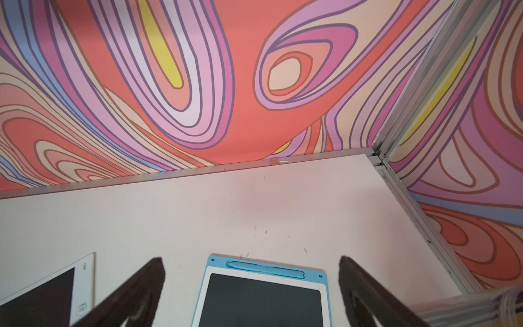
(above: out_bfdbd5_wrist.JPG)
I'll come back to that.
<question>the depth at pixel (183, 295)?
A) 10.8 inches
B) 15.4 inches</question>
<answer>A</answer>
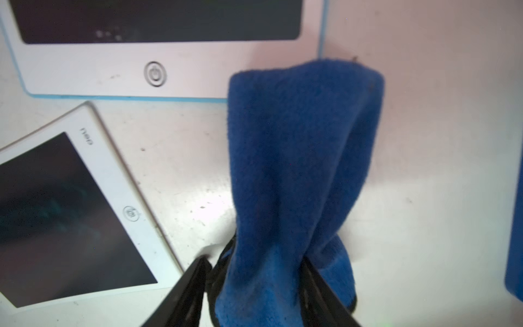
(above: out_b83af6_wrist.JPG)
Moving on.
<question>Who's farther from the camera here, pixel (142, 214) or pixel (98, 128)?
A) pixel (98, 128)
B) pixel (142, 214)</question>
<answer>B</answer>
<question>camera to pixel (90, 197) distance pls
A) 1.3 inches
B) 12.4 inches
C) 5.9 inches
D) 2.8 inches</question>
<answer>C</answer>
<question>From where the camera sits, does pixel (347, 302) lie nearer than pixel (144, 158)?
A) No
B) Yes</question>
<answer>B</answer>
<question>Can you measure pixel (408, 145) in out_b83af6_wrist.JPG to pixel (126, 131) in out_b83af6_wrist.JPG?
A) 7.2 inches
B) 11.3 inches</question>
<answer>A</answer>
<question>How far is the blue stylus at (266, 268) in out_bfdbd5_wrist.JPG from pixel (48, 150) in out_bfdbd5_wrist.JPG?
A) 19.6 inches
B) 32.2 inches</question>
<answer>A</answer>
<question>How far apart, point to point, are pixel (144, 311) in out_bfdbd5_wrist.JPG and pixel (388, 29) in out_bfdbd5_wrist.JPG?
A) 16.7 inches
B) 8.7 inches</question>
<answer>A</answer>
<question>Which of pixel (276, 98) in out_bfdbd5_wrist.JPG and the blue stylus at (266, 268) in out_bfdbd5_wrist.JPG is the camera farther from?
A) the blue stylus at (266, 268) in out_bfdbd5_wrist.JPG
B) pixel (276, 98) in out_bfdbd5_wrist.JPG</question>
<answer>B</answer>
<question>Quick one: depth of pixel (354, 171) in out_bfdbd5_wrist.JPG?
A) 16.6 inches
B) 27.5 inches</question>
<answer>A</answer>
